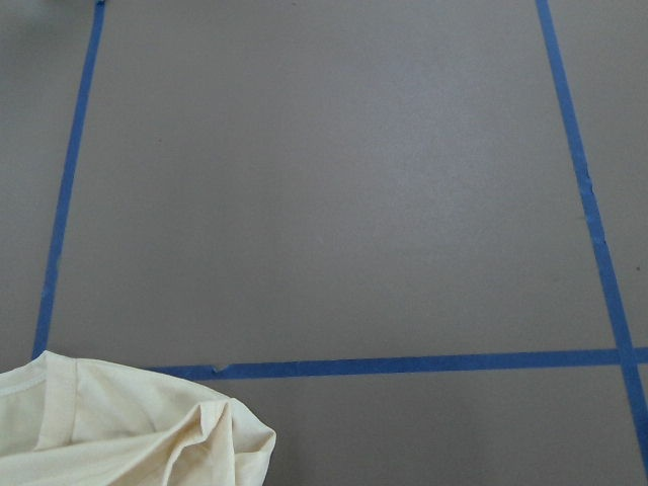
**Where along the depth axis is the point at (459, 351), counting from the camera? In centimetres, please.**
30.7 centimetres

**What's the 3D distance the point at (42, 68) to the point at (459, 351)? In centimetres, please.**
43.1 centimetres

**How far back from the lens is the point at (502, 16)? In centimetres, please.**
40.1 centimetres

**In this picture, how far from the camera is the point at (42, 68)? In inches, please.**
16.7 inches

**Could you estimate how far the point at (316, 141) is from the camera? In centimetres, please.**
37.3 centimetres

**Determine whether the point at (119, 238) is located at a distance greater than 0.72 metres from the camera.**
no

